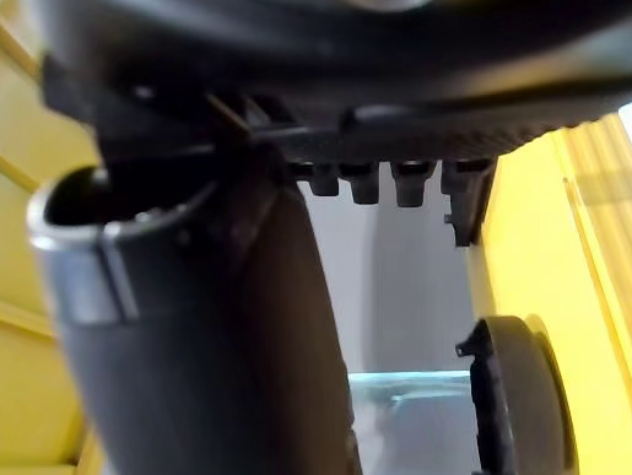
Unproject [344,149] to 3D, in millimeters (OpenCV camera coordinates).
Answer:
(6, -18, 77)

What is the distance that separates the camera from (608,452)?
0.182 m

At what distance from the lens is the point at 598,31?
0.044m

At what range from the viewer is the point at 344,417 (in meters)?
0.079

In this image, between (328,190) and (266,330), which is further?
(328,190)

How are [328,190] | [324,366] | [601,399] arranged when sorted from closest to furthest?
[324,366] → [328,190] → [601,399]

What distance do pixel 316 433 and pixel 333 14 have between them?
63 millimetres

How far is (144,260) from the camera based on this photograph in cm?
5.1

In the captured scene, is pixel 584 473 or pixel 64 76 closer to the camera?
pixel 64 76

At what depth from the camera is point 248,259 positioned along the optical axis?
0.059 m

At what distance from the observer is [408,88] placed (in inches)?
2.13

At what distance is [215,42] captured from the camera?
0.161 ft

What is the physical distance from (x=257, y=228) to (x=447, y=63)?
3.8 cm

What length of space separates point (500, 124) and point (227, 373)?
0.195 ft

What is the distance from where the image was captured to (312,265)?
7.8cm

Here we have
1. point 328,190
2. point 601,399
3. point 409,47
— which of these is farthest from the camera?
point 601,399

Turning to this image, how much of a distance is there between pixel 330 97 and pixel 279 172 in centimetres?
1.8

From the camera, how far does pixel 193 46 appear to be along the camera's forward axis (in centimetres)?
5.0

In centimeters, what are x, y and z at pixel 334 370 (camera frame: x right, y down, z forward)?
(0.4, 2.8, 7.9)

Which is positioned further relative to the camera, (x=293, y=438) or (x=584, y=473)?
(x=584, y=473)

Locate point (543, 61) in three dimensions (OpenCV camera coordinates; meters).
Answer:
(0.031, -0.024, 0.048)

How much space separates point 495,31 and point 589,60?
0.015m
